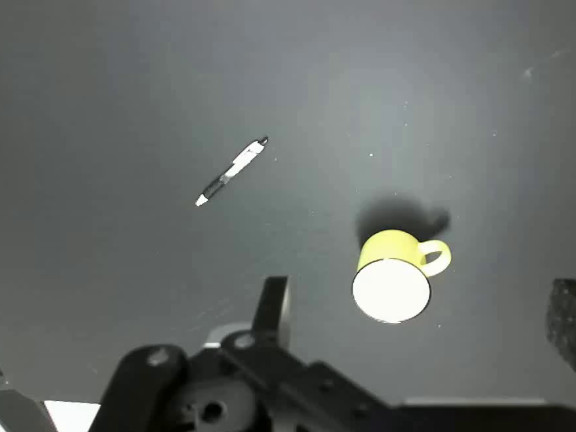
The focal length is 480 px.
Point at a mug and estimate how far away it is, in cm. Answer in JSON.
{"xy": [391, 288], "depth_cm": 57.5}
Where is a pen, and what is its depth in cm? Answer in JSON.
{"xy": [254, 148], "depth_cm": 60.7}
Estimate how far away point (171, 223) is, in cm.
68.2
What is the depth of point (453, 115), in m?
0.56
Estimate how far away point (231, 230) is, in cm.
67.5
